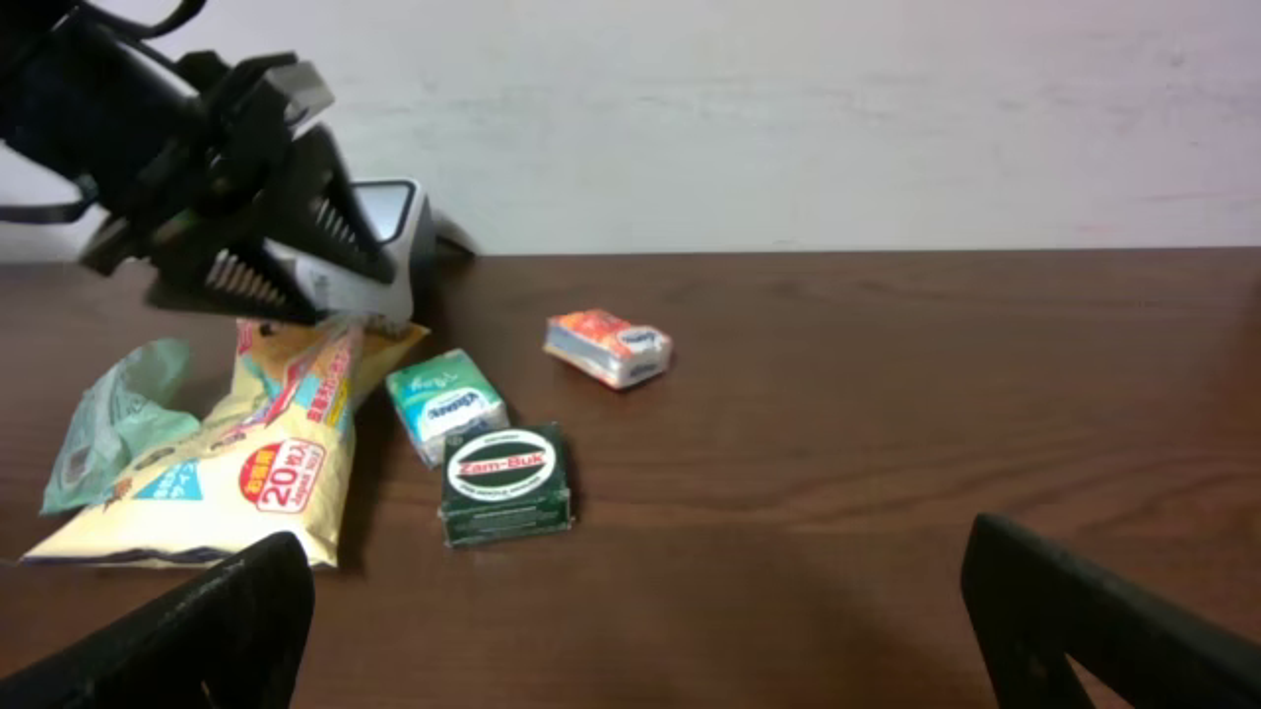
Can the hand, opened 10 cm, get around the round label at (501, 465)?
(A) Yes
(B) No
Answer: (A) Yes
